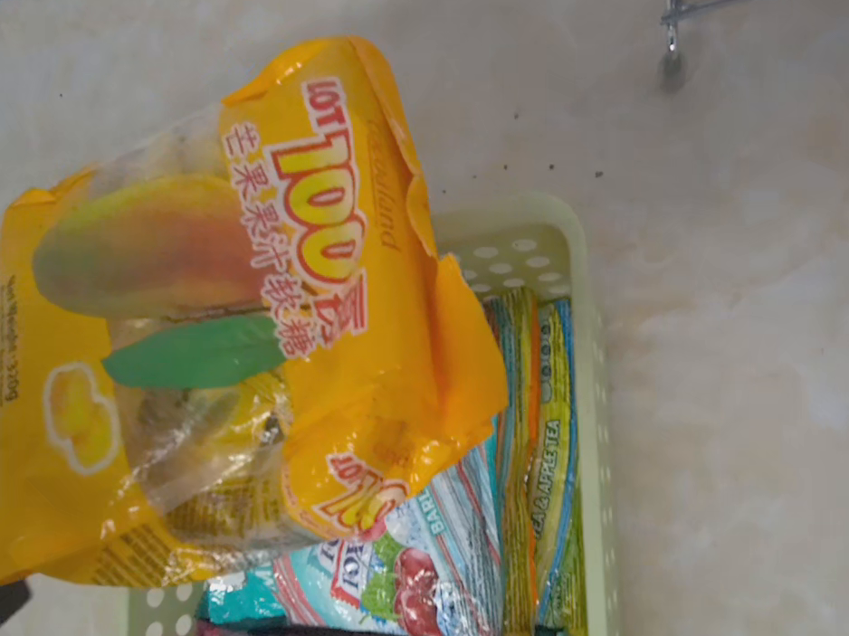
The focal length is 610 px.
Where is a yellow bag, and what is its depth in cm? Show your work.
Pixel: (252, 361)
Opposite edges: (126, 154), (279, 551)
Size in the image = sqrt((279 - 126)^2 + (551 - 154)^2) = 425 px
Real size ≈ 12.1 cm
Depth = focal length * real size / size in the image = 610 * 12.1 / 425 = 17.4 cm
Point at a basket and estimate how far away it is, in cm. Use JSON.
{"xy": [517, 244], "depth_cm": 21.9}
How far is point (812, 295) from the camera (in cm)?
24.0
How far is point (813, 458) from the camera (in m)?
0.235
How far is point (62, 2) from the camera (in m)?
0.485
